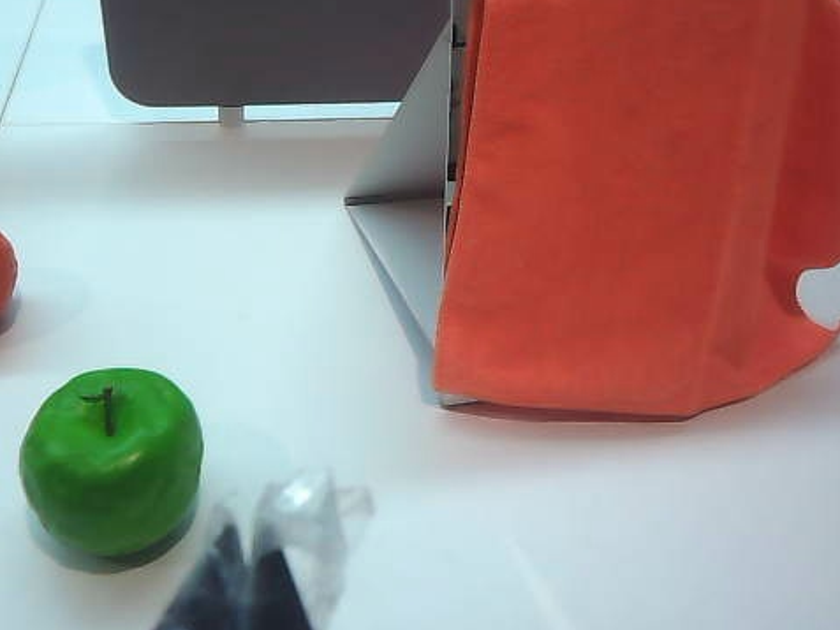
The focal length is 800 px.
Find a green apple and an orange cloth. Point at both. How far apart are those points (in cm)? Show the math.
Green apple: pixel (110, 454), depth ≈ 34.2 cm
Orange cloth: pixel (663, 159), depth ≈ 42.1 cm
Gap in the image plane ≈ 30.1 cm
Depth gap = 42.1 - 34.2 = 7.9 cm
Total distance = √(gap in the image plane² + depth gap²) = √(30.1² + 7.9²) = 31.1 cm
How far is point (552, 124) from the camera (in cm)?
40.5
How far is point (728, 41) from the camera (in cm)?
41.0
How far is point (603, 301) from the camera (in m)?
0.439
